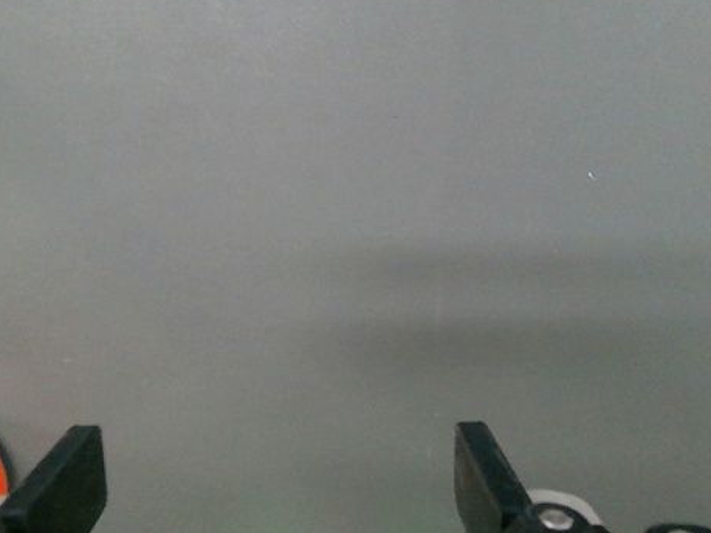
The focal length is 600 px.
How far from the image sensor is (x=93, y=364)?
1.989 ft

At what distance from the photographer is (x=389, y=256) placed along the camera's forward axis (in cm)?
58.5

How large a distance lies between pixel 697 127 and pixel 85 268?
59.6cm

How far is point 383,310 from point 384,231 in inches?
3.15

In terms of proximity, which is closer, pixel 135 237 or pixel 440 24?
pixel 440 24

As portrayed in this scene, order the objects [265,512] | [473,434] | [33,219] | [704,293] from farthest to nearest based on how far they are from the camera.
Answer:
1. [265,512]
2. [704,293]
3. [33,219]
4. [473,434]

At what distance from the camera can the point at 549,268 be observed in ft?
1.950

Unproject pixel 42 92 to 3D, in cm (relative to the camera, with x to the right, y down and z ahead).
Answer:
(-29.0, -16.1, 52.9)

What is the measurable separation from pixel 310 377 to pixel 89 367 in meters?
0.228

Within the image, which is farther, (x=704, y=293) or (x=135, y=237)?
(x=704, y=293)

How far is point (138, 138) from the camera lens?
544mm

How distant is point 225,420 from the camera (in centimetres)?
62.9

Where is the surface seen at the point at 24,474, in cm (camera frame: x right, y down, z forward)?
(-36.0, 22.6, 63.9)

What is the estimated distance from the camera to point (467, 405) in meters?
0.631

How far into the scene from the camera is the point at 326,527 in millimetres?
668

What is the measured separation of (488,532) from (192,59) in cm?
49.9

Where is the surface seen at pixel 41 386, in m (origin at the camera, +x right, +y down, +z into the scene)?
(-0.328, 0.125, 0.611)

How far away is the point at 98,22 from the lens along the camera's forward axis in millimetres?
514

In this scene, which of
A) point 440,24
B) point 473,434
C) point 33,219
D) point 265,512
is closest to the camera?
point 473,434

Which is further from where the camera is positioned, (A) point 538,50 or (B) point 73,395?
(B) point 73,395

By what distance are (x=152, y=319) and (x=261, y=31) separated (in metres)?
0.298

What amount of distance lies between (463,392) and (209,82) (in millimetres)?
394

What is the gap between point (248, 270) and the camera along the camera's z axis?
584 mm
